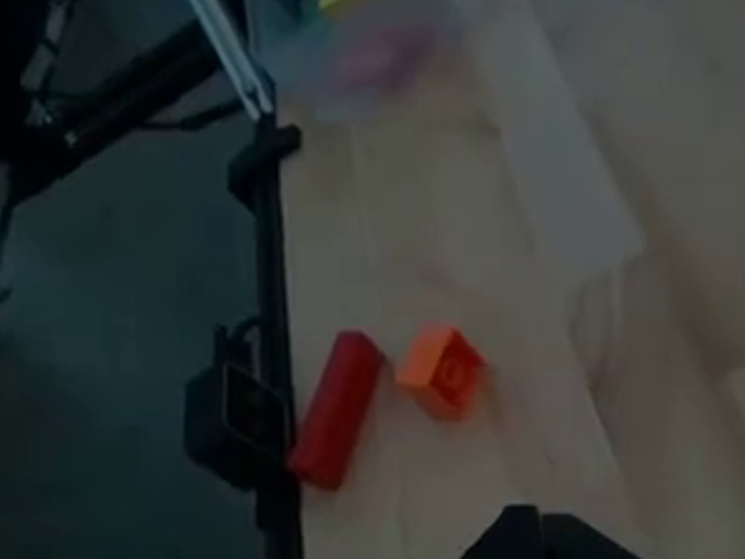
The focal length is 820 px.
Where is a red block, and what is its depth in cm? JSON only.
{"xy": [324, 444], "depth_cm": 37.7}
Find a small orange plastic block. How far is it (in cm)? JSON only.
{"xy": [442, 369], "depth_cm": 35.9}
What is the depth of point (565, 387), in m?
0.353
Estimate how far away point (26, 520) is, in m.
2.030
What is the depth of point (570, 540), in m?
0.095
